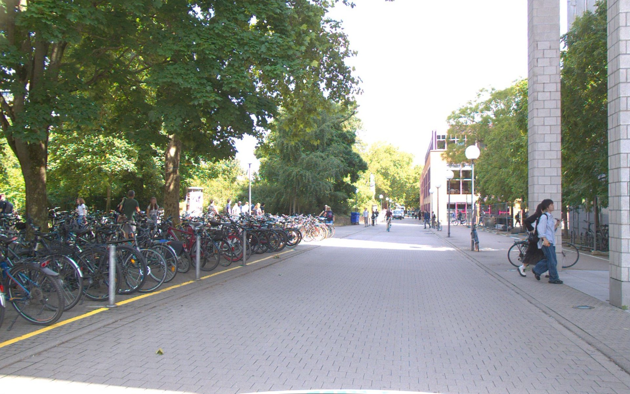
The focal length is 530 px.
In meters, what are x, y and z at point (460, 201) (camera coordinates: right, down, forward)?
(18.20, 0.89, 68.65)

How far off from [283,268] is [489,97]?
140 ft

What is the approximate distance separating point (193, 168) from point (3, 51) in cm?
3332

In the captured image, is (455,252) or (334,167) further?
(334,167)

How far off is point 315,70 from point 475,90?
135 feet

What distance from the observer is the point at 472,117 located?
51.3 metres

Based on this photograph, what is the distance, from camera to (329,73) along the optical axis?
57.1ft

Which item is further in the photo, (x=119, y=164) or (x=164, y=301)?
(x=119, y=164)

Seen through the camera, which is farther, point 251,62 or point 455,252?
point 455,252

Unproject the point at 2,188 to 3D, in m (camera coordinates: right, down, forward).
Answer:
(-18.73, -0.28, 31.20)

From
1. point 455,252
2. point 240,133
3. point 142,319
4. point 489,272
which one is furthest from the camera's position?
point 455,252

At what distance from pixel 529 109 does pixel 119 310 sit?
11.0 m

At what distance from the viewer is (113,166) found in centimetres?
2741

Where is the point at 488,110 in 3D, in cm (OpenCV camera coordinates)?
(1887, -892, 5935)

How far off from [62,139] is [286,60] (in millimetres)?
13188

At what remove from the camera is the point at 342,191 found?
170ft

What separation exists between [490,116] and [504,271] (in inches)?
1499

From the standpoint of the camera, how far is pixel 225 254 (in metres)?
12.7

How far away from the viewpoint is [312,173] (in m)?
44.0

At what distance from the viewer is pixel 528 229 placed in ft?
38.9

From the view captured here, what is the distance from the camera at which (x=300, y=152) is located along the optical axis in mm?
44705

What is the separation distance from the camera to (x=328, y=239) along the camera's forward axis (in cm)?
2571

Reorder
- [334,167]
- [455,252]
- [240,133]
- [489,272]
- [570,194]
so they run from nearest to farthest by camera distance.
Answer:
[240,133] → [489,272] → [570,194] → [455,252] → [334,167]
